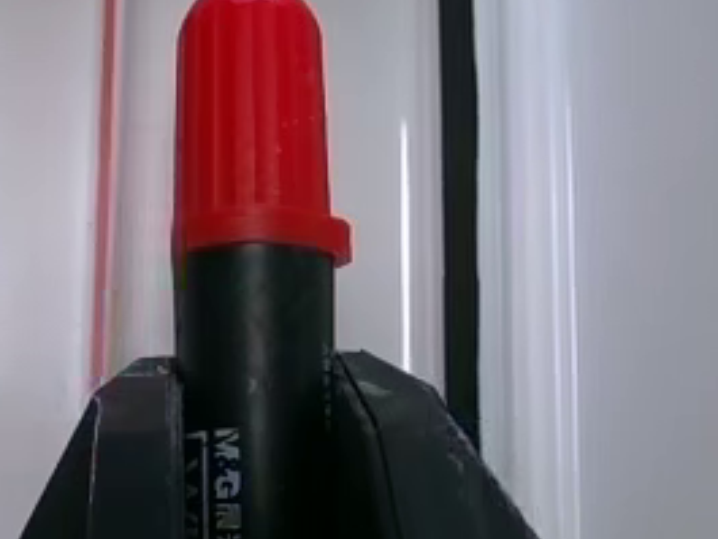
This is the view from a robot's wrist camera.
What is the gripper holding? A black marker with a red cap
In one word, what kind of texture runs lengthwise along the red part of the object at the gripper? Ridges
What's the camera's distance to pixel (383, 334) (meters)? 0.147 metres.
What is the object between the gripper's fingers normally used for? It is used for writing or drawing.
